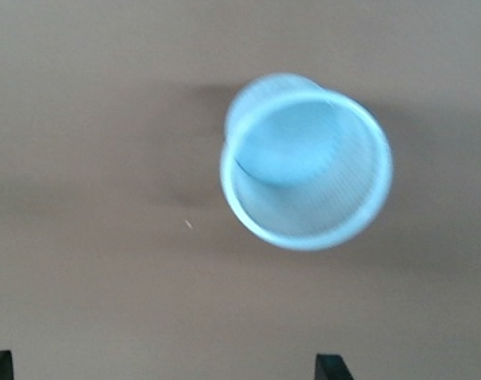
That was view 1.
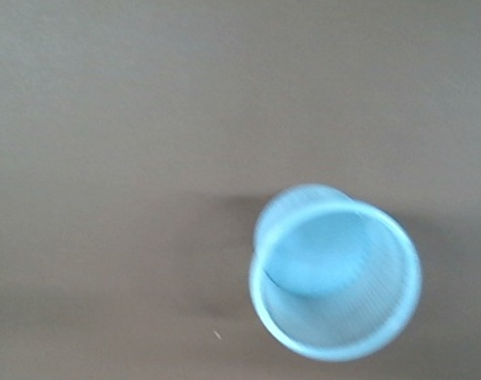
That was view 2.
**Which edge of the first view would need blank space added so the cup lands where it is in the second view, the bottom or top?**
Top

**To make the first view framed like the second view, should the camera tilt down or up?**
Up

